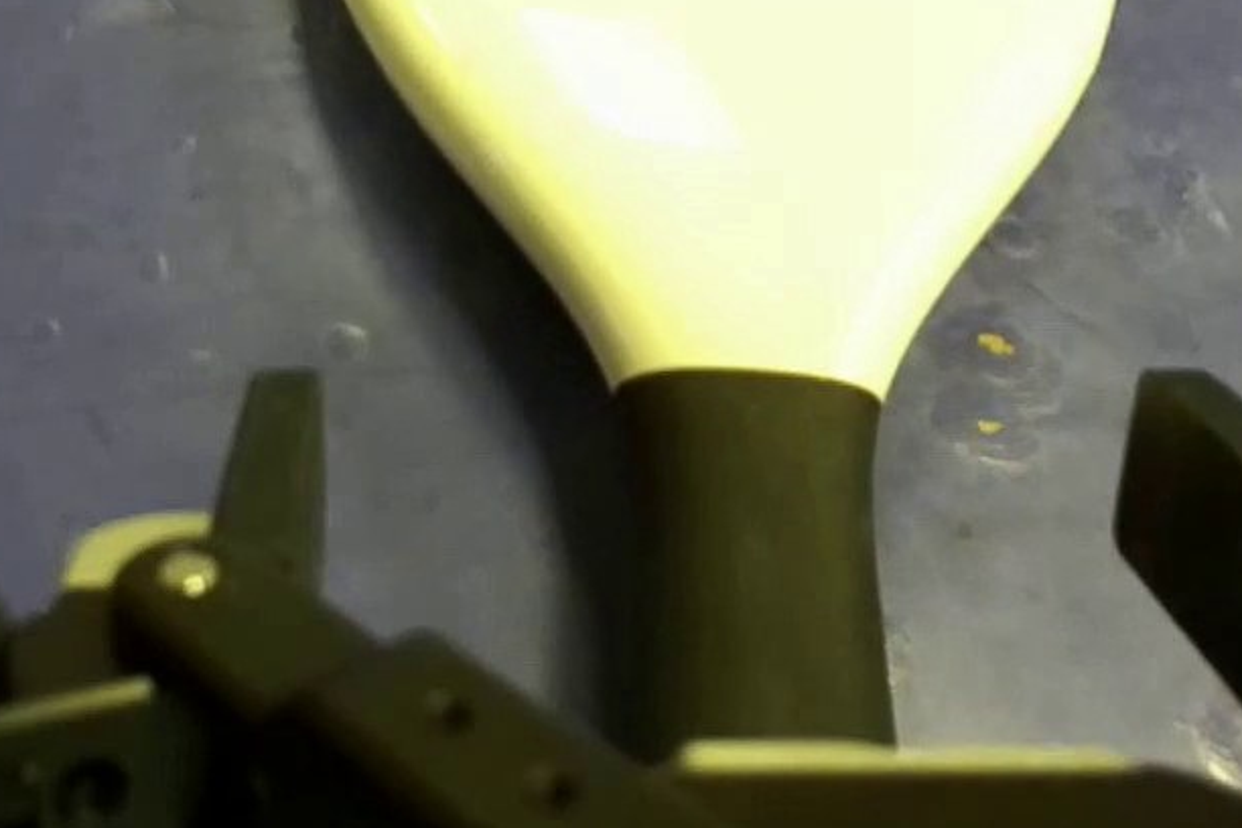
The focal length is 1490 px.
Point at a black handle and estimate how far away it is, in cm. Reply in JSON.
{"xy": [745, 441], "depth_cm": 19.4}
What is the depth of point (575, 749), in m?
0.088
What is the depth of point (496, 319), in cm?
23.6
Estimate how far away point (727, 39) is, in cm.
23.1
